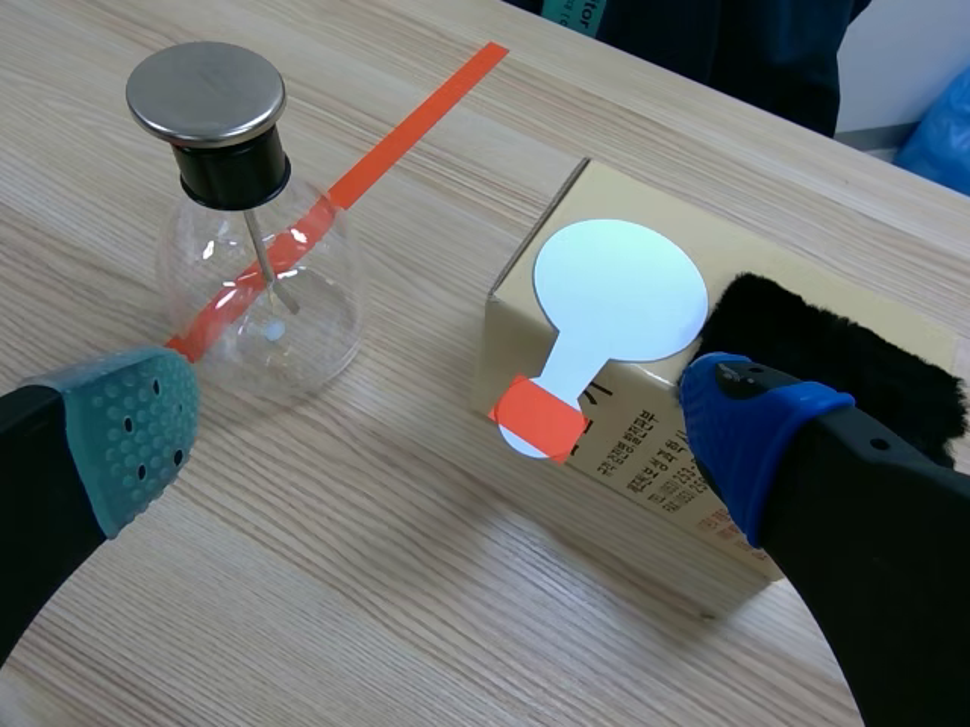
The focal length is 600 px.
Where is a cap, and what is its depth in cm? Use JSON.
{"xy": [209, 99], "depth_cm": 19.9}
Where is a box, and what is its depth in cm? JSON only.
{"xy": [631, 450], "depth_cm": 26.1}
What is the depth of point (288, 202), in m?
0.244
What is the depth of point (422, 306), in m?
0.356
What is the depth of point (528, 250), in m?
0.247
